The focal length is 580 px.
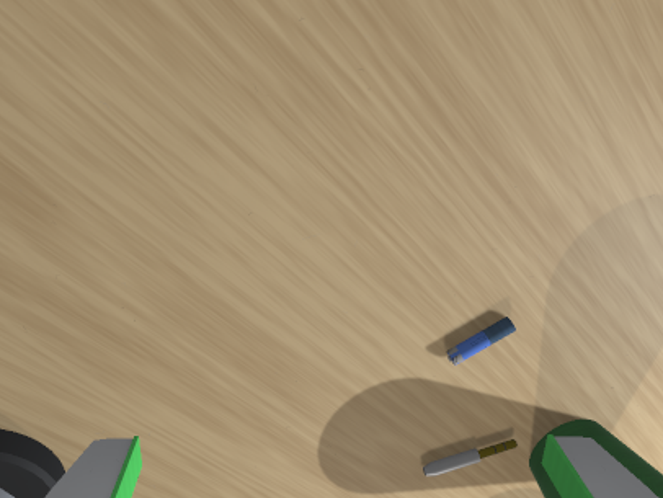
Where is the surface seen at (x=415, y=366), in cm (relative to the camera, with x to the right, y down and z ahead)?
(5.4, 7.6, 37.4)

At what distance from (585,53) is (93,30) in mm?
236

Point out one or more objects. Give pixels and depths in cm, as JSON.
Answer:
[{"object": "battery", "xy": [480, 340], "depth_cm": 36.6}, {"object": "plug", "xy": [466, 457], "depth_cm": 41.5}]

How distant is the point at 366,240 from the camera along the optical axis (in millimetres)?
324

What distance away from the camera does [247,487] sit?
1.263 ft

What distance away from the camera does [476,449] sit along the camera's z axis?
419 mm

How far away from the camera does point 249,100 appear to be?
0.901 ft

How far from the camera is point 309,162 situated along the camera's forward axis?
295 mm

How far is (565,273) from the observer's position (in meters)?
0.371

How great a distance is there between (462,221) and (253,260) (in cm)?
11.9

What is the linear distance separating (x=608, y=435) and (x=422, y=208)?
0.239m

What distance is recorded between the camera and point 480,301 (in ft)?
1.193

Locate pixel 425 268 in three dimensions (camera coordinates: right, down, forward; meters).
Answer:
(0.054, 0.012, 0.342)

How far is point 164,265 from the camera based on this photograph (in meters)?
0.299
